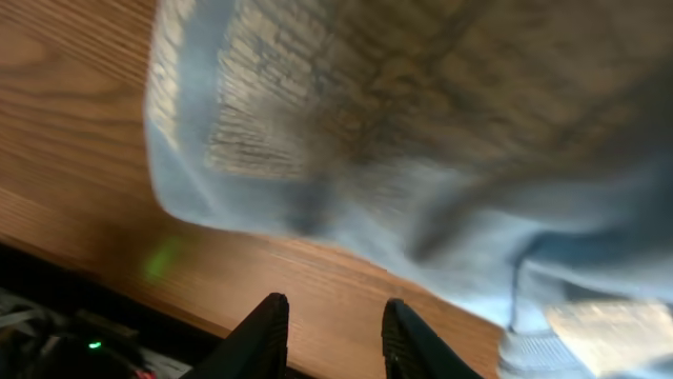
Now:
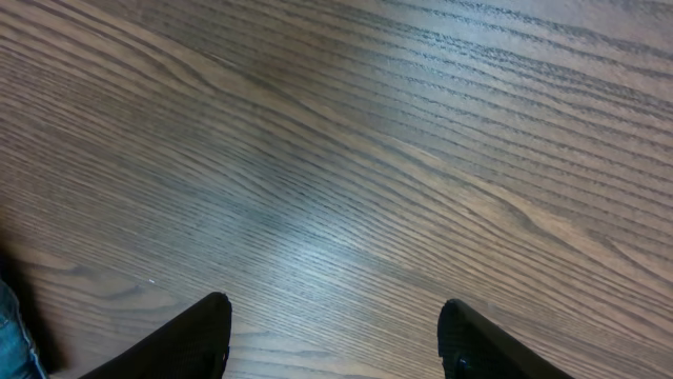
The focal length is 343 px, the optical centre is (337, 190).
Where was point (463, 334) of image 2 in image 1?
on the gripper
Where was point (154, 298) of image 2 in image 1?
[15, 43]
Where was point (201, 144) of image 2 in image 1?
out of view
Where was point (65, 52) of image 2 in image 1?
out of view
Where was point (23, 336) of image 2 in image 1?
out of view
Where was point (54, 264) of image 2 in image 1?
out of view
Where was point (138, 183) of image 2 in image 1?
out of view
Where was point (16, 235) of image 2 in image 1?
out of view
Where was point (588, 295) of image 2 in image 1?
out of view
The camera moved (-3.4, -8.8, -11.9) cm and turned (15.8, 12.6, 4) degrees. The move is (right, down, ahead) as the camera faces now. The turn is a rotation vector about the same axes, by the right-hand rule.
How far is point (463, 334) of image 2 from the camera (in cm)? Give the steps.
Match in image 1: it moves with the camera, so can't triangulate
Estimated depth ≈ 7.9 cm
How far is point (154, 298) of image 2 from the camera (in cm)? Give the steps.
Match in image 1: (15, 43)
Lens distortion: small
Corrected for the turn = (15, 43) rotated by (-15.8, -12.6, -4) degrees = (-137, 150)
Disparity in x = -137 - 154 = -291 px
Pixels from centre = -137 - 337 = -474 px
Depth = (focal length · move right - pixels from centre · move ahead) / disparity = (343 · (-3.4) - (-474) · (-11.9)) / (-291) = (-1166.2 - 5640.6) / (-291) = -6806.8 / (-291) = 23.4 cm
